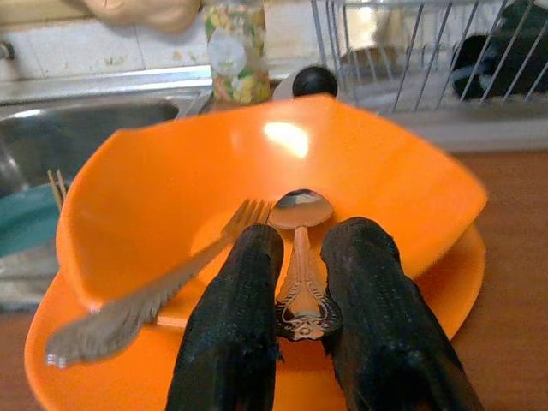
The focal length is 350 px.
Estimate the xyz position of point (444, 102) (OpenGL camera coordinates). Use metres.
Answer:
(0.180, 0.104, -0.357)

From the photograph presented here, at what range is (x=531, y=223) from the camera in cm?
21.6

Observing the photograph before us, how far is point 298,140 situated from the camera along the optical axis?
0.250 m

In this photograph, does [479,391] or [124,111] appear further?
[124,111]

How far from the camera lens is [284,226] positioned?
207mm

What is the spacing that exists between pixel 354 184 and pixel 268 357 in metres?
0.170

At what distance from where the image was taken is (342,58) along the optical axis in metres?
0.466

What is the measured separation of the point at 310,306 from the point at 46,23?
715mm

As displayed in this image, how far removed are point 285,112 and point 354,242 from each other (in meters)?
0.188

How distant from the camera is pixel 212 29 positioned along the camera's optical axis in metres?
0.452

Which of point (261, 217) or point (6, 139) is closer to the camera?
point (261, 217)

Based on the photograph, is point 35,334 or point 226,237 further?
point 226,237

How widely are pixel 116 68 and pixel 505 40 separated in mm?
576

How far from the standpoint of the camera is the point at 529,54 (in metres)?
0.306

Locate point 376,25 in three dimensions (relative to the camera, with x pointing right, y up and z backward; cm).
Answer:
(12.6, 21.6, -41.7)

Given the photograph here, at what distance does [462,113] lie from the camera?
351 mm

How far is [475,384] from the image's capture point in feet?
0.450
